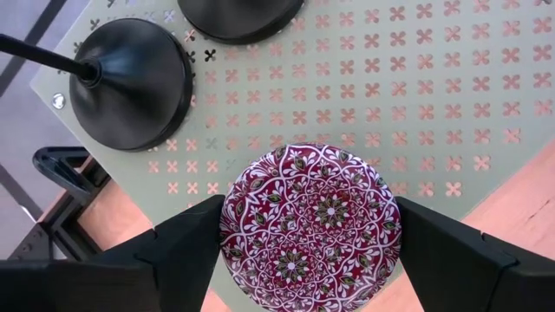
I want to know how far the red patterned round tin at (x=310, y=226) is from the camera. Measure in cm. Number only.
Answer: 9.2
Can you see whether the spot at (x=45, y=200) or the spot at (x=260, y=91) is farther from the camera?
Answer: spot at (x=45, y=200)
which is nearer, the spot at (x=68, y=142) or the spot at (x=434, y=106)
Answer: spot at (x=434, y=106)
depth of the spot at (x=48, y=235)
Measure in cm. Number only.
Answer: 30.1
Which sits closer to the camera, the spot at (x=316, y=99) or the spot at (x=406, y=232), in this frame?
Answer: spot at (x=406, y=232)
